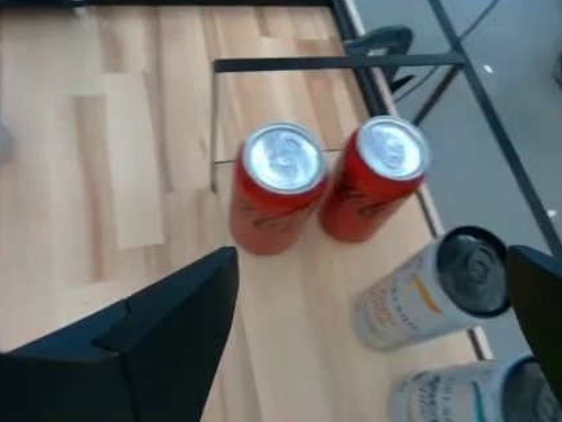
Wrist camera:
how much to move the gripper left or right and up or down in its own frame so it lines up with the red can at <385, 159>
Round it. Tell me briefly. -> Go 2 centimeters right and 3 centimeters down.
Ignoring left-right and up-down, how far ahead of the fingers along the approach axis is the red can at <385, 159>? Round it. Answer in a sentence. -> The fingertips would draw level with the red can at <385, 159> after a forward move of 19 centimeters.
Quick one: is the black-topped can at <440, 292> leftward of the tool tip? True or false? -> false
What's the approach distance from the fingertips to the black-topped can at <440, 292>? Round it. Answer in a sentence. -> The fingertips would draw level with the black-topped can at <440, 292> after a forward move of 10 centimeters.
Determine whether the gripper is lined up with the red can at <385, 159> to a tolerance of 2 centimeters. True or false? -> false
